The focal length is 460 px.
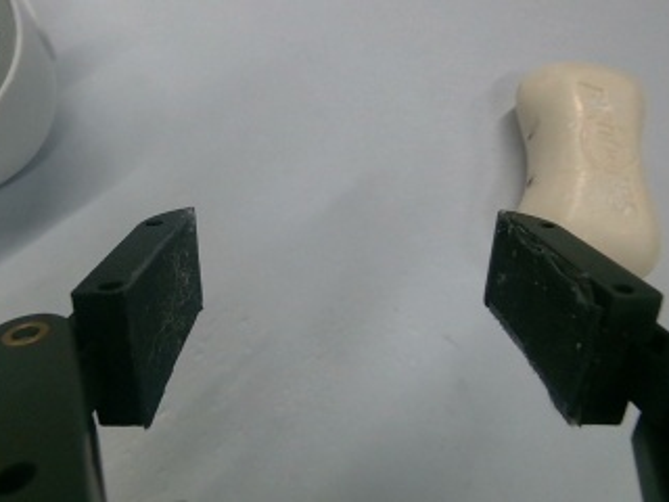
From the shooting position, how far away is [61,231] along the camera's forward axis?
0.17 meters

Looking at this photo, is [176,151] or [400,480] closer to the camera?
[400,480]

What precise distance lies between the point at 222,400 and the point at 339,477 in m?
0.05

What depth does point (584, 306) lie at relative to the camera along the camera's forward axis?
7.6 centimetres

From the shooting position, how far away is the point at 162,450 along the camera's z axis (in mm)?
146

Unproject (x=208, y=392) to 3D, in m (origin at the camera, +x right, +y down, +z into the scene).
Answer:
(-0.044, 0.049, 0.154)

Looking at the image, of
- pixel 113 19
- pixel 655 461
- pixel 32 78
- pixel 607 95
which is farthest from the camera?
pixel 113 19

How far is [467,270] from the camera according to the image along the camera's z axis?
18.0 cm

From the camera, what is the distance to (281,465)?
0.488 feet

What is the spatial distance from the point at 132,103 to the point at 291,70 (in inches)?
2.81

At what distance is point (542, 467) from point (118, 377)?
0.15m

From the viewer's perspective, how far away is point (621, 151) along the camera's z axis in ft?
0.56

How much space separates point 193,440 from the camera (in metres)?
0.15

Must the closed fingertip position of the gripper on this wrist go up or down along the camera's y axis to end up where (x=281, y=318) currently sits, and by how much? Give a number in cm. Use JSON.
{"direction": "down", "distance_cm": 2.9}

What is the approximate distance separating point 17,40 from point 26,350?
12.0cm

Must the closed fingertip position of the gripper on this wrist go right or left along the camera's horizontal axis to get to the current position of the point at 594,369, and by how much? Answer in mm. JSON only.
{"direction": "right", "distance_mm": 42}

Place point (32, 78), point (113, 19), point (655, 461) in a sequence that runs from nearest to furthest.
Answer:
point (655, 461) → point (32, 78) → point (113, 19)

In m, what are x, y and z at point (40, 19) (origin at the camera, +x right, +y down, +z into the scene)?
(-0.135, -0.106, 0.202)

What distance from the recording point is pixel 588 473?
0.16 meters

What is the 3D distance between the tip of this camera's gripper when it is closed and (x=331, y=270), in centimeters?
6.8

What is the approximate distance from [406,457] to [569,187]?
11.0 cm

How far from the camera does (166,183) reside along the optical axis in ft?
0.59

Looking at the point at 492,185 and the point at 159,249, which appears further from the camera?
the point at 492,185

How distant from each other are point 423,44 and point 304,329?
0.487 feet

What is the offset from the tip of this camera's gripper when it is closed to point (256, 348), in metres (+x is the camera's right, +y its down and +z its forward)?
(-0.028, 0.039, 0.053)

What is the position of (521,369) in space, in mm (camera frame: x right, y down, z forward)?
(68, 43, 169)

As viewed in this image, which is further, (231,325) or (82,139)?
(82,139)
